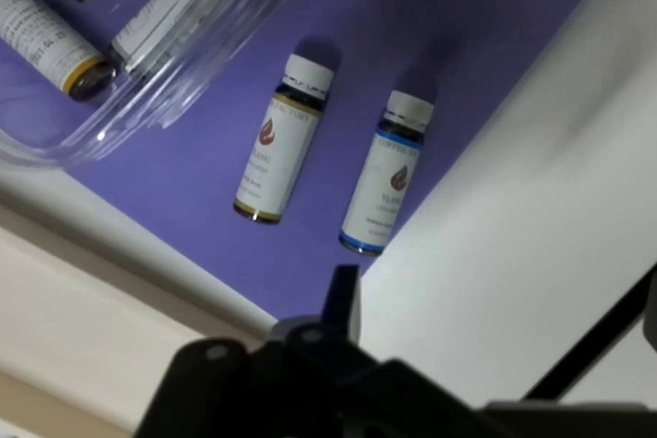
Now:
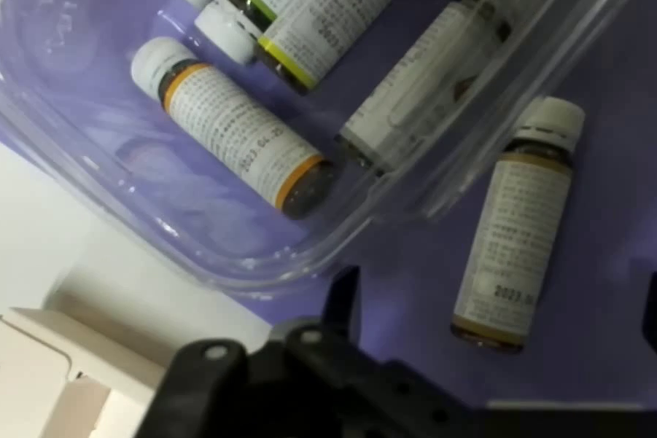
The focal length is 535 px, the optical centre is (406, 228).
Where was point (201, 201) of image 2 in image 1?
[2, 76]
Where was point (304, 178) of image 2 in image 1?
[85, 75]
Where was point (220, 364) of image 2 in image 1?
on the gripper
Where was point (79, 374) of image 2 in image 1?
out of view
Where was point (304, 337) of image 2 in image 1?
on the gripper
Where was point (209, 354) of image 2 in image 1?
on the gripper
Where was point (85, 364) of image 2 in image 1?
out of view
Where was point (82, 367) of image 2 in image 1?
out of view
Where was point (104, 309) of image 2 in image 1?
out of view
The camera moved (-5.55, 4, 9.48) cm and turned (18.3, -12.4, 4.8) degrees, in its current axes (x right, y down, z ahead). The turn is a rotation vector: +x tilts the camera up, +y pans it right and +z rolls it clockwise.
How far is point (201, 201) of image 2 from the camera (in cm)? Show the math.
Match in image 1: (2, 76)
Lens distortion: small
With the camera's turn undone = (2, 76) rotated by (-18.3, 12.4, -4.8) degrees = (165, 283)
Disparity in y = 283 - 201 = 82 px
Pixels from centre = 283 - 228 = 55 px
Depth = (focal length * move down - pixels from centre * move ahead) / disparity = (535 * 4 - 55 * 9.48) / 82 = (2140 - 521.4) / 82 = 1618.6 / 82 = 19.7 cm
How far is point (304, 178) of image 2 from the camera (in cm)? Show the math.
Match in image 1: (85, 75)
Lens distortion: small
With the camera's turn undone = (85, 75) rotated by (-18.3, 12.4, -4.8) degrees = (230, 276)
Disparity in y = 276 - 178 = 98 px
Pixels from centre = 276 - 228 = 48 px
Depth = (focal length * move down - pixels from centre * move ahead) / disparity = (535 * 4 - 48 * 9.48) / 98 = (2140 - 455.04) / 98 = 1684.96 / 98 = 17.2 cm
